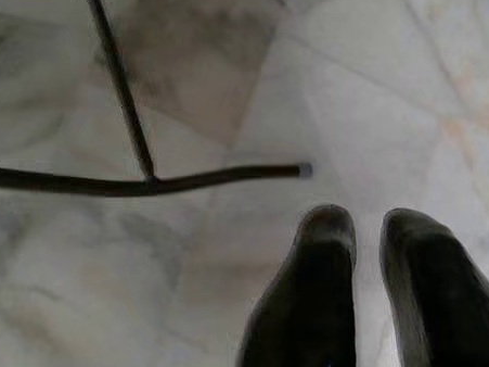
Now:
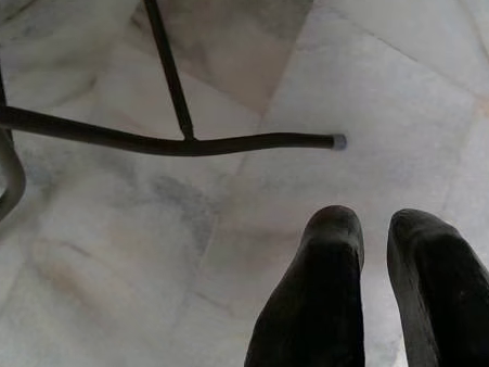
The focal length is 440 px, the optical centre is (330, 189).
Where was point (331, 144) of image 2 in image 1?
[297, 174]
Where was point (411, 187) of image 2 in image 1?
[379, 211]
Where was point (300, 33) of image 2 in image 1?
[264, 63]
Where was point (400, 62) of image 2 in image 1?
[363, 87]
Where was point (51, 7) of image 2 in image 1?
[15, 49]
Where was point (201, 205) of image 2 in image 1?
[170, 241]
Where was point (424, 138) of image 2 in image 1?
[390, 162]
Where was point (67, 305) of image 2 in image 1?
[37, 352]
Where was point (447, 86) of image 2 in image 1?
[410, 109]
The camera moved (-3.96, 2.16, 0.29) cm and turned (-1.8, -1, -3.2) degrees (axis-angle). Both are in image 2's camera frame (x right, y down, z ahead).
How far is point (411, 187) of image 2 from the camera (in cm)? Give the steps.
Same point in image 1: (379, 211)
Lens distortion: small
With the camera's turn undone = (379, 211) rotated by (1.8, 1, 3.2) degrees = (386, 200)
Shift in x = 386 - 411 = -25 px
Pixels from centre = 386 - 330 = 56 px
Depth = (focal length * move right - pixels from centre * move ahead) / shift = (440 * (-3.96) - 56 * 0.29) / (-25) = (-1742.4 - 16.24) / (-25) = -1758.64 / (-25) = 70.3 cm
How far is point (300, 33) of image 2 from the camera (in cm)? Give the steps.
Same point in image 1: (264, 63)
Lens distortion: small
With the camera's turn undone = (264, 63) rotated by (1.8, 1, 3.2) degrees = (279, 45)
Shift in x = 279 - 300 = -21 px
Pixels from centre = 279 - 330 = -51 px
Depth = (focal length * move right - pixels from centre * move ahead) / shift = (440 * (-3.96) - (-51) * 0.29) / (-21) = (-1742.4 - (-14.79)) / (-21) = -1727.61 / (-21) = 82.3 cm
